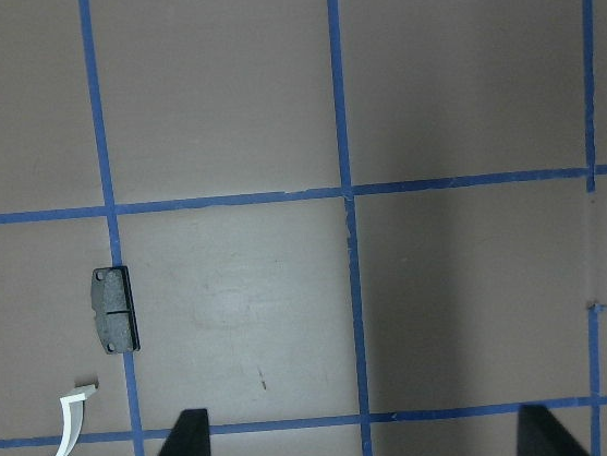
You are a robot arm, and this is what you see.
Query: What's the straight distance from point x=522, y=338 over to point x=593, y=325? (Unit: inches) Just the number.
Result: 2.9
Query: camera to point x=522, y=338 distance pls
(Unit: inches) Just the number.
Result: 20.2
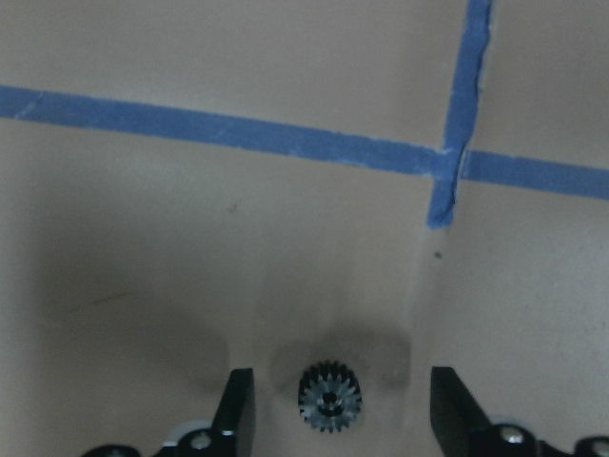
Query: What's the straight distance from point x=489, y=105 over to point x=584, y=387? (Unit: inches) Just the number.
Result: 4.3
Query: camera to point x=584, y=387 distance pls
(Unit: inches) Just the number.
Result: 6.4
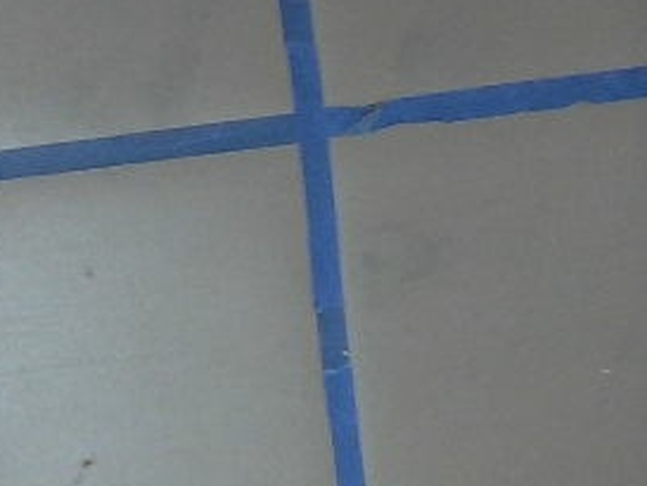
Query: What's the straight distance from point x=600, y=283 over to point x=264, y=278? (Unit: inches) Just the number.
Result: 4.5
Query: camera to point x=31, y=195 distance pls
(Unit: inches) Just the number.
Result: 14.7
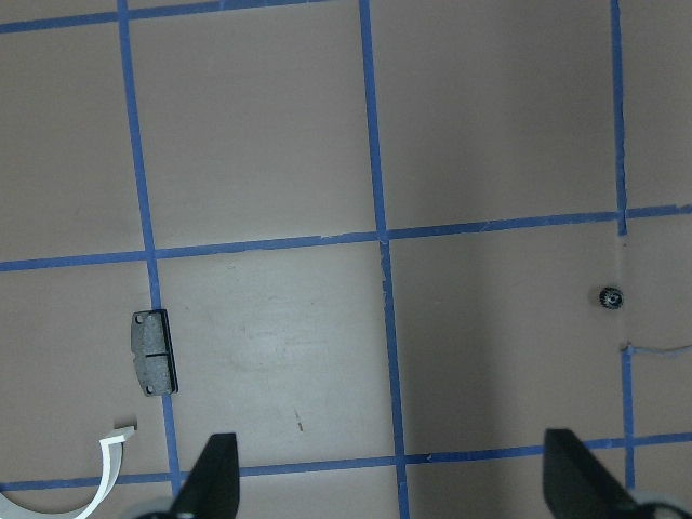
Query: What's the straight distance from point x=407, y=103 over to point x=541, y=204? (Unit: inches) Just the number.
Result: 6.7
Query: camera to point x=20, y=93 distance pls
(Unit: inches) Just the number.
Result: 19.8
